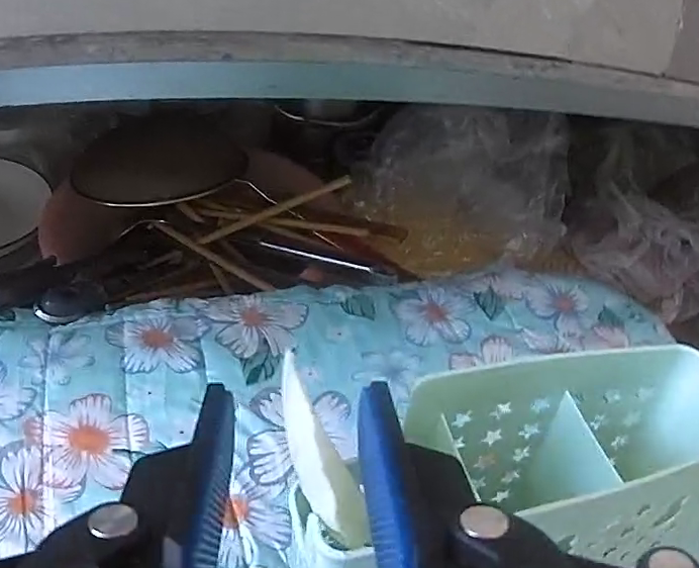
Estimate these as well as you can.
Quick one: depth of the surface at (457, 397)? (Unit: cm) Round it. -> 23 cm
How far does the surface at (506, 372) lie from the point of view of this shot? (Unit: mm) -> 233 mm
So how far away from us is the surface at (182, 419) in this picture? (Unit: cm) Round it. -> 34 cm
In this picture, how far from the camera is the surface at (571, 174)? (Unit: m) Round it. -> 0.72 m
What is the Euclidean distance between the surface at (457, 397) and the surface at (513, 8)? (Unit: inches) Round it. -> 7 in
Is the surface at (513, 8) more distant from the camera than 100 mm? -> Yes
